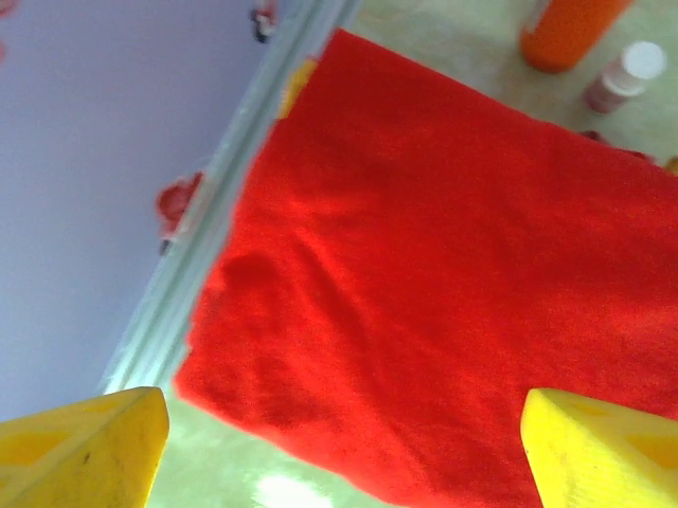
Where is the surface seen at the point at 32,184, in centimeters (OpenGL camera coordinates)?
(-16.0, 3.6, -21.5)

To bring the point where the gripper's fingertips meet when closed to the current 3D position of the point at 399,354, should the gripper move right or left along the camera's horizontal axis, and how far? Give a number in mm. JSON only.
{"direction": "right", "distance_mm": 26}

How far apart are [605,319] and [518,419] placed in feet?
0.191

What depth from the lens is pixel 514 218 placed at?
0.182 m

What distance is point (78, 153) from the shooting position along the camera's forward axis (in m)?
0.234

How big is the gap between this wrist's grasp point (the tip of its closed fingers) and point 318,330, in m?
0.102

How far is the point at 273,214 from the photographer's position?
0.195m

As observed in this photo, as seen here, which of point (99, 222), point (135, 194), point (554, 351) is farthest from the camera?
point (135, 194)

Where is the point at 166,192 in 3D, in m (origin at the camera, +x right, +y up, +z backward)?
(-0.137, 0.049, -0.329)

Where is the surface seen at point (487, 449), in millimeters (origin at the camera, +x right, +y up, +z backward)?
(67, -89, -187)

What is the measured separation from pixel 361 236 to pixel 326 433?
9.6cm

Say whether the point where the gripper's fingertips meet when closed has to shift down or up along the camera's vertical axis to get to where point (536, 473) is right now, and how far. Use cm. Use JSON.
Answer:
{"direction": "down", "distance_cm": 1.8}

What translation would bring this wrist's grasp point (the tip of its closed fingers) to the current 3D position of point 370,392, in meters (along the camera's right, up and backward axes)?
(0.013, -0.034, -0.096)

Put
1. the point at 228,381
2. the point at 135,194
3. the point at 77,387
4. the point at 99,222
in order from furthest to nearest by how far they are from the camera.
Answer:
the point at 77,387 → the point at 135,194 → the point at 99,222 → the point at 228,381

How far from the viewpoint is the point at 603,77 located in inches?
11.18

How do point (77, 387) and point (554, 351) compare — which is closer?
point (554, 351)

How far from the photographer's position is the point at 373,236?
19.0cm

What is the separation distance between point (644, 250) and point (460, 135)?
0.093 meters

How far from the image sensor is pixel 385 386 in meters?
0.190

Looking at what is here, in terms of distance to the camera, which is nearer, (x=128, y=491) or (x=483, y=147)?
(x=128, y=491)

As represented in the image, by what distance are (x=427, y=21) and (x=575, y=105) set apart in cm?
13.2

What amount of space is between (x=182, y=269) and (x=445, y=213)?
0.247m

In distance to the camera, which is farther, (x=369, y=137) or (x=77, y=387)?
(x=77, y=387)

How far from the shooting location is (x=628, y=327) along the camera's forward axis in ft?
0.587

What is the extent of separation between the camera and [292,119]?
0.622 ft

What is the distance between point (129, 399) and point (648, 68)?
1.091 feet

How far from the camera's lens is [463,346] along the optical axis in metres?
0.185
